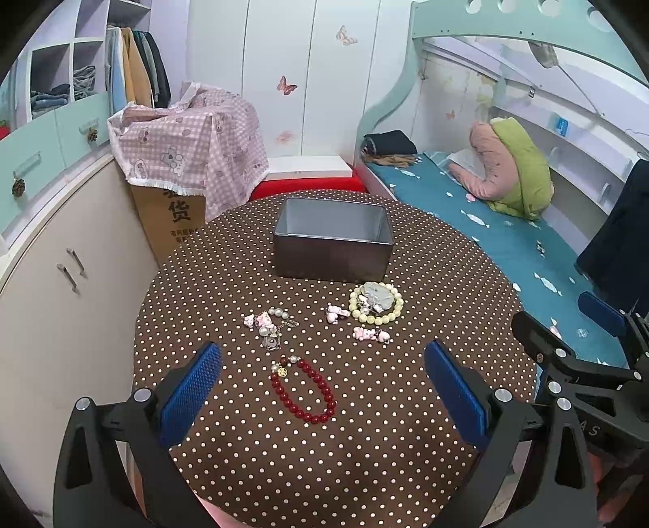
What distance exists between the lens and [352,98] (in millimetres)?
1387

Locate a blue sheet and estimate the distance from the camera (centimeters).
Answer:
[507, 243], 99.5 centimeters

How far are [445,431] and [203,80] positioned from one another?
1823 mm

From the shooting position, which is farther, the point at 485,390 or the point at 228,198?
the point at 228,198

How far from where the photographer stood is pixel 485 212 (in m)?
1.20

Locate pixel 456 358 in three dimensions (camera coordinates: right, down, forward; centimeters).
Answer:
(15.6, 10.2, 25.8)

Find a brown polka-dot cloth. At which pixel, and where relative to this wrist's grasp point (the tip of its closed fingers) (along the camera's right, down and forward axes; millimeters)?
(284,447), offset (-37, 122, 53)

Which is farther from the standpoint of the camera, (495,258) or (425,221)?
(495,258)

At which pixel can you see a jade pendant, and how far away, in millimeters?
(379, 294), 309 millimeters

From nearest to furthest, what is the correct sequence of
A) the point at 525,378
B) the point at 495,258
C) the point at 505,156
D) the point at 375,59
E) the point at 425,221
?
the point at 525,378 → the point at 425,221 → the point at 495,258 → the point at 505,156 → the point at 375,59

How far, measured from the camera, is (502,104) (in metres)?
1.32

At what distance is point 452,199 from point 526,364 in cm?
120.4

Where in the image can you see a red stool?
(308, 186)

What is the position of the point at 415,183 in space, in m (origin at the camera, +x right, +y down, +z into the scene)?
(0.519, -0.510, 1.324)

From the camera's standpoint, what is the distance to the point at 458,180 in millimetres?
1439

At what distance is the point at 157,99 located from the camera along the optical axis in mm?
901

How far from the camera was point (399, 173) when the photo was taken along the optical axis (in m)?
1.41

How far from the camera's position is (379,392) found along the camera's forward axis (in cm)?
22.9

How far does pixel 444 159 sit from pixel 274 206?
1.62m

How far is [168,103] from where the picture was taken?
1.00 meters

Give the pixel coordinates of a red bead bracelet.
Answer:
(305, 390)

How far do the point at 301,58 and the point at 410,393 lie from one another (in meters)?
1.72

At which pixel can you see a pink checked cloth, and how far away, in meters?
[190, 150], 0.745 meters
